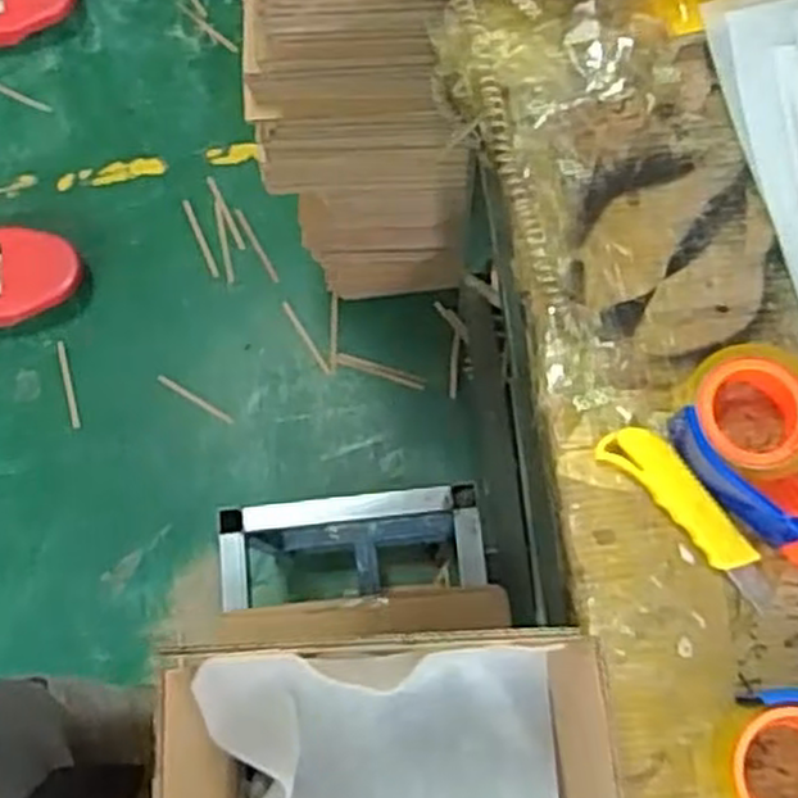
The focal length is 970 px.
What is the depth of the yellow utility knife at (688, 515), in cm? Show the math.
Edges: (602, 437), (771, 597)
Real span across the line of sight: about 16.6 cm
Span in pixels = sqrt((771 - 602)^2 + (597 - 437)^2) = 233 px
Distance from the camera = focal length * real span / span in pixels = 970 * 16.6 / 233 = 69.1 cm
